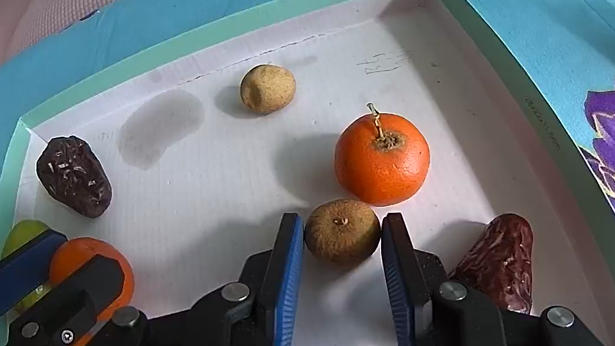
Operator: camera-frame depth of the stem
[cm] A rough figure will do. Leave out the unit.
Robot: 13
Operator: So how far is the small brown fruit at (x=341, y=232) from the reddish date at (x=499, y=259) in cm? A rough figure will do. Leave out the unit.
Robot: 5
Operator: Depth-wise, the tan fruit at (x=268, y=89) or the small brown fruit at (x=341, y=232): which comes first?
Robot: small brown fruit
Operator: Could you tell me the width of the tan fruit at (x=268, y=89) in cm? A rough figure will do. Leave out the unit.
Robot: 3
